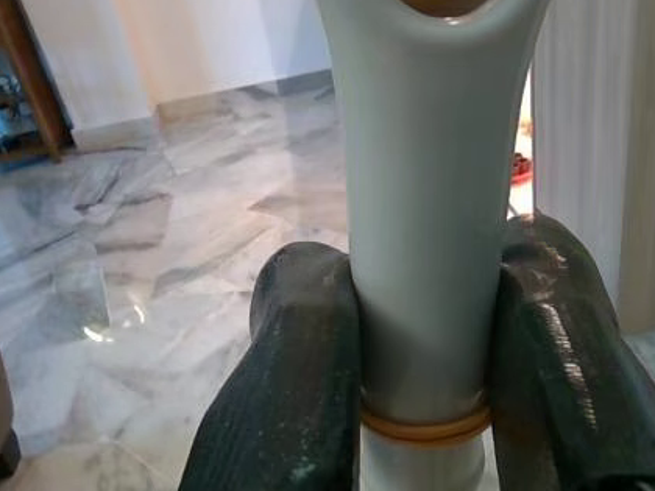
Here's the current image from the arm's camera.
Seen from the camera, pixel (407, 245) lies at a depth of 3.0 inches.
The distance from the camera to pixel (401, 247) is 3.0 inches.
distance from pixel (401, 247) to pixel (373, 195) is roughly 0.3 inches
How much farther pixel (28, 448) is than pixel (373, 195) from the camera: 45.5 inches.
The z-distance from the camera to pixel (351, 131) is 2.9 inches.
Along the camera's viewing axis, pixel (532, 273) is 3.2 inches out.
